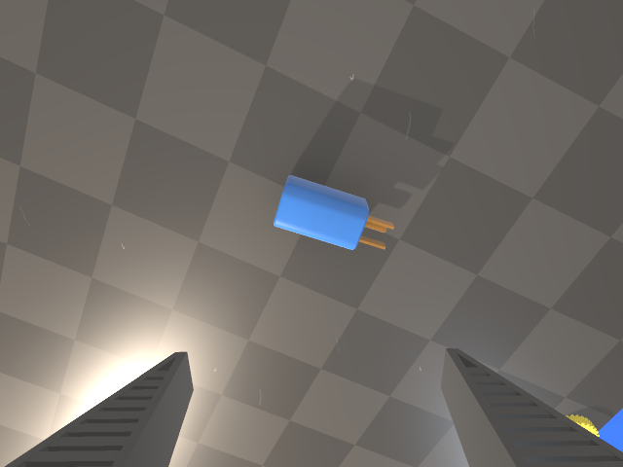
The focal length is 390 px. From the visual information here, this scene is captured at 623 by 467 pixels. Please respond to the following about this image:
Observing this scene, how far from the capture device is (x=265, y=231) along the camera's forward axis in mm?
237

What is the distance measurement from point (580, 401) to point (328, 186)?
24.2 cm

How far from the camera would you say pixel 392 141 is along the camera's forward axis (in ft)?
0.702

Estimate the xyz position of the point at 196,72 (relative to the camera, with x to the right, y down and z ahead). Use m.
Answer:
(-0.061, -0.085, 0.205)

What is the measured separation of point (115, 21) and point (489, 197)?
0.730 feet

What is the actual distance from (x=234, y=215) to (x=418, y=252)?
0.378 feet

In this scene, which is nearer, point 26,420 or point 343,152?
point 343,152

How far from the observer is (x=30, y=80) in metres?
0.209

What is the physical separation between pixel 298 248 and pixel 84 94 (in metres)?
0.147

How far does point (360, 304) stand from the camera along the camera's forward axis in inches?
10.00

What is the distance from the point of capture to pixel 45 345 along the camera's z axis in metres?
0.278

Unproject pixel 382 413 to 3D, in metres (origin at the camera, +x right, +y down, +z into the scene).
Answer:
(0.053, 0.135, 0.289)

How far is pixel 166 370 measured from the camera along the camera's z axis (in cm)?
10.9

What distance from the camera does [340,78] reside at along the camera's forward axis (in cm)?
20.3

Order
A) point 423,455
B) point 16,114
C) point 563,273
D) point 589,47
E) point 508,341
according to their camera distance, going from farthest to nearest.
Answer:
point 423,455
point 508,341
point 563,273
point 16,114
point 589,47

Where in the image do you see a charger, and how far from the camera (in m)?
(326, 214), 0.201 m

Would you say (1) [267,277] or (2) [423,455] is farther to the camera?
(2) [423,455]

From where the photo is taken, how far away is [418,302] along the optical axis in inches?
9.91
